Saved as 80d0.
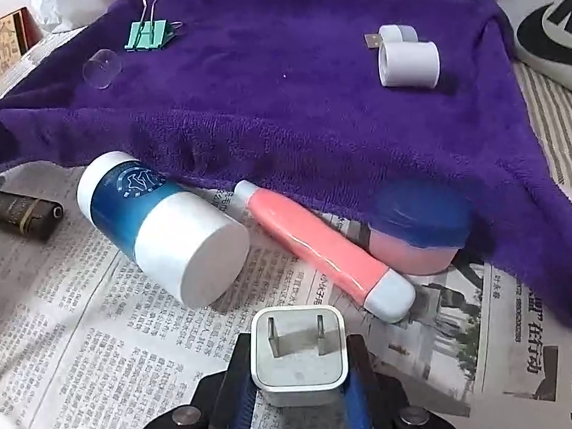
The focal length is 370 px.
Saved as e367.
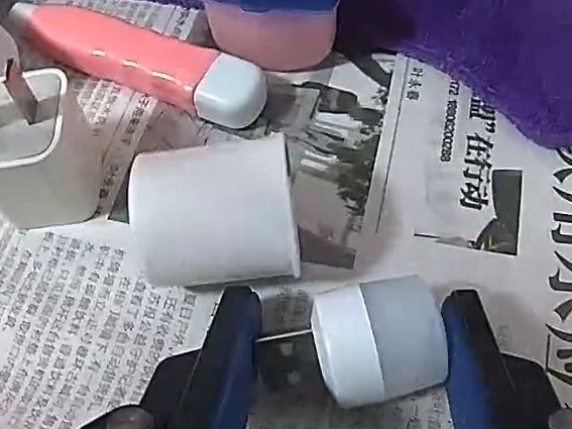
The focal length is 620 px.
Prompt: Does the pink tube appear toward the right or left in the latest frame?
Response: left

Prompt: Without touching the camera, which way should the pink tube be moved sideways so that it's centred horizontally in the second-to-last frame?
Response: left

